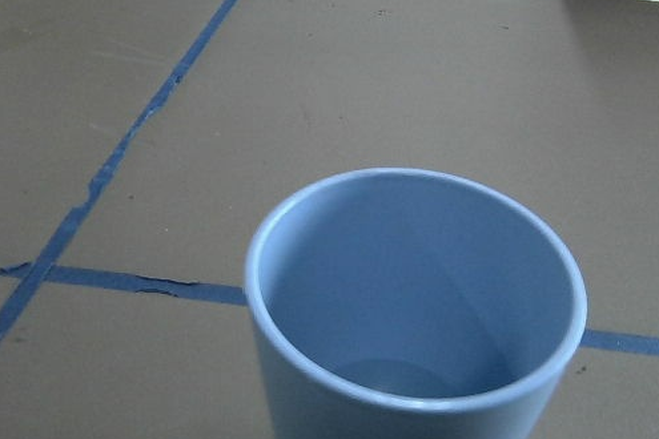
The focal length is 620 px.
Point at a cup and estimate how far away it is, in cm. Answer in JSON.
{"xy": [417, 302], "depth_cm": 19.9}
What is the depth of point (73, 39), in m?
0.448
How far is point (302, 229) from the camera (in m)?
0.170
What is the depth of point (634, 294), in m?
0.292
